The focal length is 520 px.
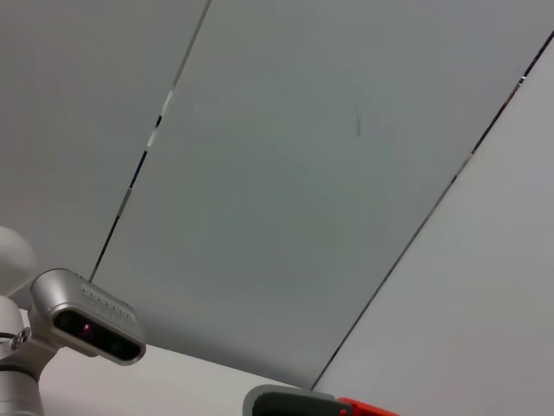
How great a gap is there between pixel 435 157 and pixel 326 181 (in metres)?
0.152

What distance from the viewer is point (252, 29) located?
2.004 feet

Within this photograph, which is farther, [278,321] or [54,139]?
[278,321]

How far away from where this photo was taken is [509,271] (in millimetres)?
629

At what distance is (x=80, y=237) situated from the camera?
0.714 m

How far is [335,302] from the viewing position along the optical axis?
0.821 m

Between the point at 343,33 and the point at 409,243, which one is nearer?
the point at 343,33

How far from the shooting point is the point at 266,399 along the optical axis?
0.499 metres

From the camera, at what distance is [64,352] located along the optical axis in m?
0.669

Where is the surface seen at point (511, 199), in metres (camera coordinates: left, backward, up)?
(-0.282, -0.654, 0.012)

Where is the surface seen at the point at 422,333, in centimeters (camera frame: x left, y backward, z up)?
(-19.1, -71.9, -16.9)

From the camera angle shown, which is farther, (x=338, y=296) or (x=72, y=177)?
(x=338, y=296)

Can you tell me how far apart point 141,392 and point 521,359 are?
0.457 metres

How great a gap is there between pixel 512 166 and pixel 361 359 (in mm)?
364

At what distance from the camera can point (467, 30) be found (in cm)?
63.8

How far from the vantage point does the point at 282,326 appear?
831mm

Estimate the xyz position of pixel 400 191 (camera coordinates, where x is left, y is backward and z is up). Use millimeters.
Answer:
(-165, -739, 24)

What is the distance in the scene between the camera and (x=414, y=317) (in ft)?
2.435

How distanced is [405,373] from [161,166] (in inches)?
17.07

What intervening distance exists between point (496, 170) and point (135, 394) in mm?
542

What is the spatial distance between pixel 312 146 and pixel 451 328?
0.967ft
